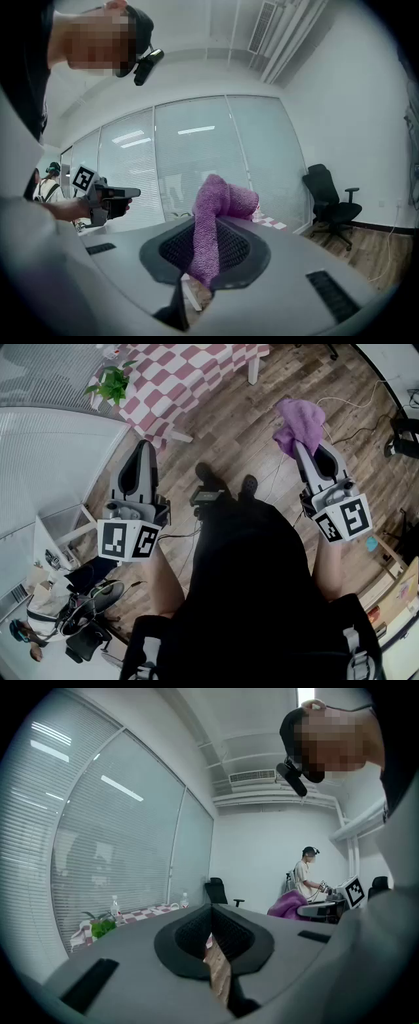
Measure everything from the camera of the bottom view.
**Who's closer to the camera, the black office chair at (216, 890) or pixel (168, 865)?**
Comparing how far the black office chair at (216, 890) and pixel (168, 865) are from the camera, the nearer is pixel (168, 865).

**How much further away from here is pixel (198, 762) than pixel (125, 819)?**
The depth of pixel (198, 762) exceeds that of pixel (125, 819) by 0.91 meters.

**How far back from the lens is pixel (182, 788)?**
The camera sees pixel (182, 788) at a depth of 1.27 meters.

